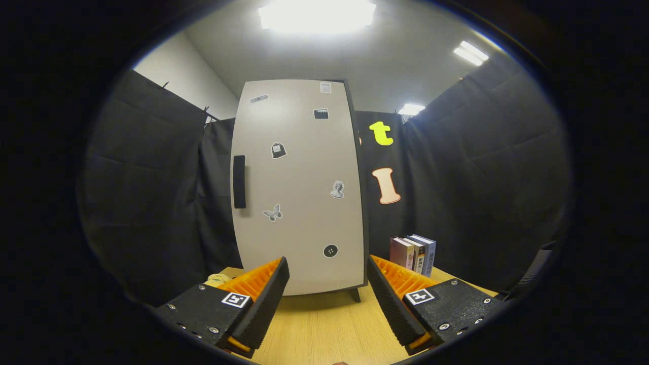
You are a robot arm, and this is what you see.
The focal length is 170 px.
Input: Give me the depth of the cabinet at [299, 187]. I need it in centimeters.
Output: about 41.8 cm
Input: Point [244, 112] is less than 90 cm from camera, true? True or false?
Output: true
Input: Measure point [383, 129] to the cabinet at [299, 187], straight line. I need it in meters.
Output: about 1.124 m
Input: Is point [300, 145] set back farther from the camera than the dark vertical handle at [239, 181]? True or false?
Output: true
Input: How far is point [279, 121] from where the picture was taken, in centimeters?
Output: about 41.7 cm
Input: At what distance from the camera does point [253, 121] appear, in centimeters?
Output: about 39.7 cm
